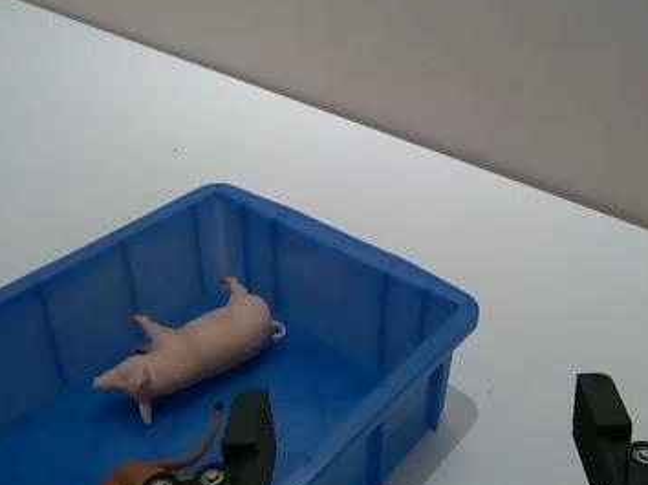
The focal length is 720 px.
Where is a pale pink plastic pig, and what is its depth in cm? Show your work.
Pixel: (183, 355)
Edges: (112, 389), (255, 296)
Size in pixels = √((255 − 112)² + (389 − 296)²) = 171 px
Actual size ≈ 8.5 cm
Depth = focal length × actual size ÷ size in pixels = 720 × 8.5 ÷ 171 = 35.8 cm
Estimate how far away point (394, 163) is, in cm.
58.8
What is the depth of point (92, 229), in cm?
49.7
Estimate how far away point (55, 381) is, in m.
0.353
